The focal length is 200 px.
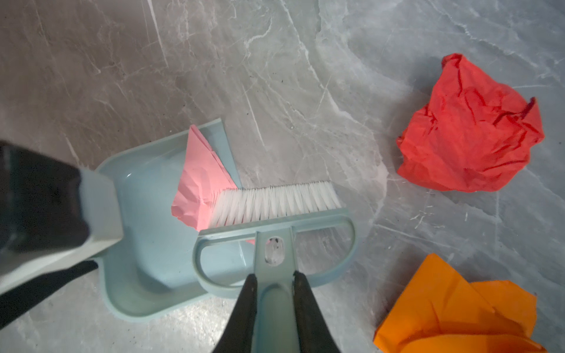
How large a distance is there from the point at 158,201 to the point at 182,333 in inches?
4.02

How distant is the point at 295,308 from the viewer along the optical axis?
68 millimetres

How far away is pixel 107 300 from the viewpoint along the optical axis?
0.14m

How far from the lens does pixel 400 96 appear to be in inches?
7.48

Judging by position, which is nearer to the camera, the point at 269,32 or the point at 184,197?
the point at 184,197

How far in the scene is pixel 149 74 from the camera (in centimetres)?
20.0

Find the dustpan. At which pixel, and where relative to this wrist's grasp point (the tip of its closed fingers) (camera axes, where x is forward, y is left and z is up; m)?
(147, 238), offset (0.077, 0.110, -0.005)

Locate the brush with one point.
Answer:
[272,224]

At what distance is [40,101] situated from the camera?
19.7 cm

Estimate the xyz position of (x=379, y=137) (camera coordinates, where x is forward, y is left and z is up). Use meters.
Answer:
(0.183, -0.096, 0.029)

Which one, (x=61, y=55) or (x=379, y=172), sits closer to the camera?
(x=379, y=172)

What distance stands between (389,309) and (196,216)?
0.17 meters

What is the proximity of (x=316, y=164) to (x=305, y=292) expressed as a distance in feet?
0.40

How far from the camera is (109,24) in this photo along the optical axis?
212 millimetres

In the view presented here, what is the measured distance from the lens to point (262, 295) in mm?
76

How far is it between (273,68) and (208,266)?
7.14 inches

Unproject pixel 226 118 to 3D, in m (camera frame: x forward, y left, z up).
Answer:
(0.190, 0.047, 0.046)

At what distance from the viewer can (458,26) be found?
0.20 meters

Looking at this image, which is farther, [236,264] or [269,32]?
[269,32]
